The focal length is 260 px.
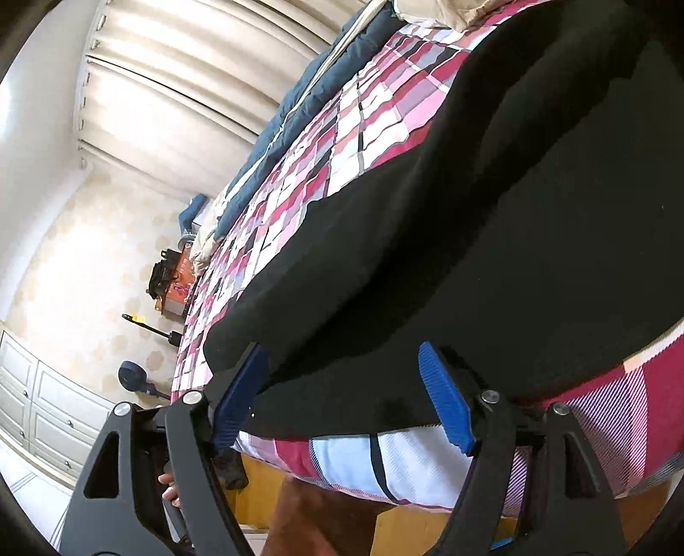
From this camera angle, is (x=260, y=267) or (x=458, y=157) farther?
(x=260, y=267)

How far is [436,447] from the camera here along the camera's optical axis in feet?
0.350

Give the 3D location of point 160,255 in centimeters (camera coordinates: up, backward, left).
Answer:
(21.3, -210.8, 176.1)

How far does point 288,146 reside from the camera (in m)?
0.882

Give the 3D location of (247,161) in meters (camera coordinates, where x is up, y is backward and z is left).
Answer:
(0.560, -1.136, 0.461)

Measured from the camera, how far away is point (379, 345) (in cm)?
15.7

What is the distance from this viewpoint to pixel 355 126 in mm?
406

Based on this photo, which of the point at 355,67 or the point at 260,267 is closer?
the point at 260,267

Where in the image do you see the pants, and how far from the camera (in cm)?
(470,239), 13.1 cm

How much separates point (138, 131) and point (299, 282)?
238.8 centimetres

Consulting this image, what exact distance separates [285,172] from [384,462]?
0.730m

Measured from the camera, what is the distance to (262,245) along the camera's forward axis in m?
0.518

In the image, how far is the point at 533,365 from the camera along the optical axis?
0.271 ft

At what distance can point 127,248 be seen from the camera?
74.05 inches

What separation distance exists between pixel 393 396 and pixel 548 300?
9.5 centimetres

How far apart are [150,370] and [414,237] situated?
244.0 centimetres

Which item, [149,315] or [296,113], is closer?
[296,113]

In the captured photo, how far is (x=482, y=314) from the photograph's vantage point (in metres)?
0.112
